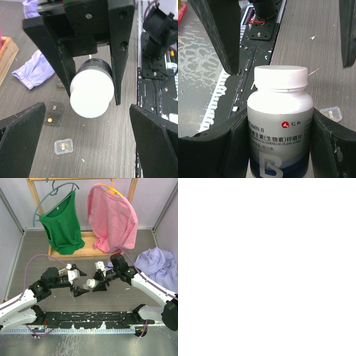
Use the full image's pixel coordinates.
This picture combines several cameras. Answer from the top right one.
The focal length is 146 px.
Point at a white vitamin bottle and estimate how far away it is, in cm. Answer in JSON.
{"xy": [279, 111], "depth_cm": 9.0}
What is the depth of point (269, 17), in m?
0.429
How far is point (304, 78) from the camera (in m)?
0.098
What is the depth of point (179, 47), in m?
0.457
